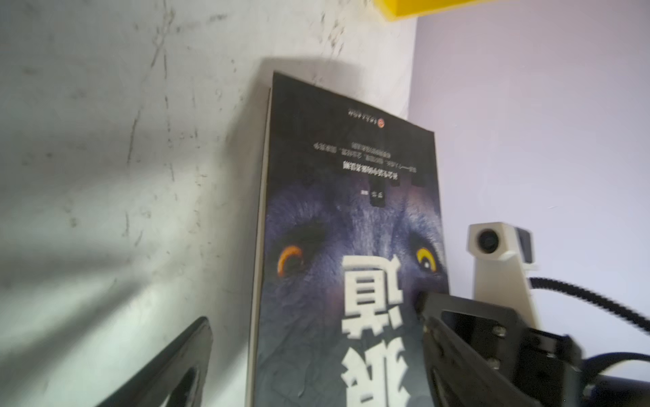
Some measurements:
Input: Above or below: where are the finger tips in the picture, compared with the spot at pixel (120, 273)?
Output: Below.
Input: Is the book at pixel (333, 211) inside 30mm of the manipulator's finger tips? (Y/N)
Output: N.
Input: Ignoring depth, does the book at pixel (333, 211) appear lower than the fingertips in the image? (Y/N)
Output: N.
